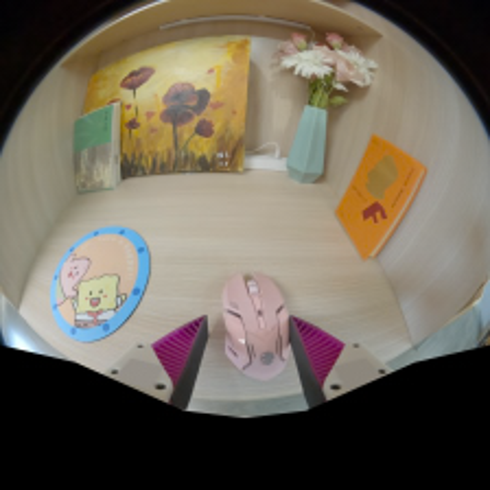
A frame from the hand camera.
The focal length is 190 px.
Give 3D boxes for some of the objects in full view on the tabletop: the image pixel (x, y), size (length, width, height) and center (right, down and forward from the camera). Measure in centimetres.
pink computer mouse: [254, 309], [11.1, 5.9, 4.0], [1.0, 8.1, 17.9] cm

